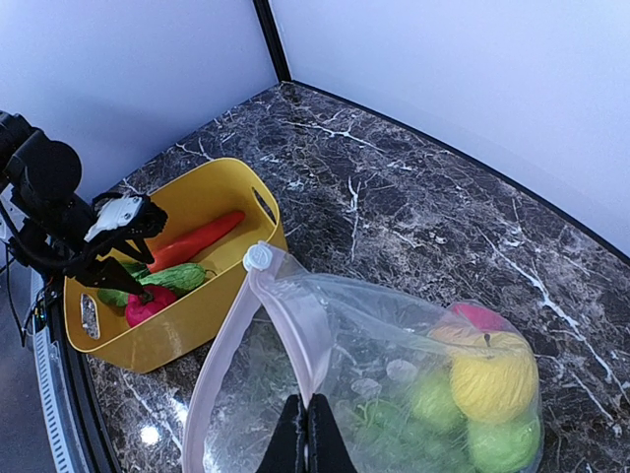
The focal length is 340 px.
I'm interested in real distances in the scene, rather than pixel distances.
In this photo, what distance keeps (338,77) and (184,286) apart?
23.19 inches

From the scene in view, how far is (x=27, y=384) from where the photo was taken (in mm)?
424

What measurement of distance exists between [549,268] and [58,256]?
60.4 cm

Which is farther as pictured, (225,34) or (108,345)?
(225,34)

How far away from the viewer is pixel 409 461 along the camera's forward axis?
246mm

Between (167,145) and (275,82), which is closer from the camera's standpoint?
(167,145)

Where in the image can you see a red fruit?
[478, 315]

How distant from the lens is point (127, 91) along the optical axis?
0.686 meters

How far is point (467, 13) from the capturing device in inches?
14.83

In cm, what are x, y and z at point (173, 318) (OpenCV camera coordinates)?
(-14.6, 8.9, 34.5)

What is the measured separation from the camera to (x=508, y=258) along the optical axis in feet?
1.298

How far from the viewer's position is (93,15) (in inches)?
21.00

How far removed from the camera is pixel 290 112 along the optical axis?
2.448 ft

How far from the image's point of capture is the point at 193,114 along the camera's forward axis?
826mm

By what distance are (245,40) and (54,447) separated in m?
0.991

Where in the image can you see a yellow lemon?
(492, 379)

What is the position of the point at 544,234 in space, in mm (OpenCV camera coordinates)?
(343, -5, 401)

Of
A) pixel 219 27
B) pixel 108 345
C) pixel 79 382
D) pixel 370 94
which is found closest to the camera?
pixel 108 345
